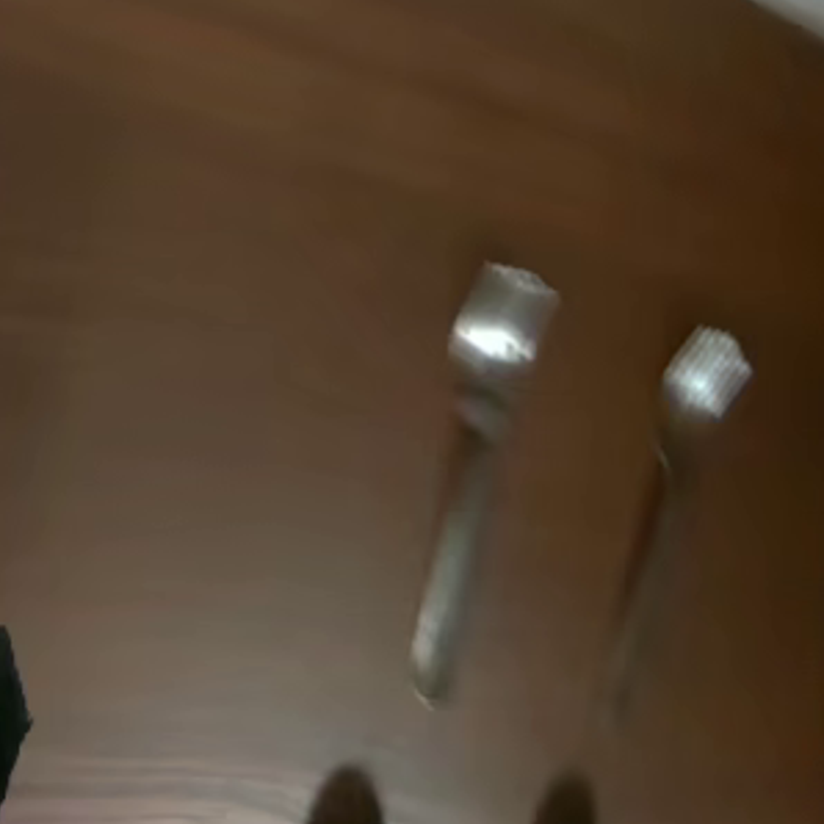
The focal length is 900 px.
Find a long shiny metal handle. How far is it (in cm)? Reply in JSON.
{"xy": [438, 634], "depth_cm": 39.3}
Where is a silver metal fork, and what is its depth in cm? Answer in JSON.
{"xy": [507, 313], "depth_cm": 40.0}
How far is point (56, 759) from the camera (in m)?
0.329
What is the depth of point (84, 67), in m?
0.323
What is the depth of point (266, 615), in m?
0.360
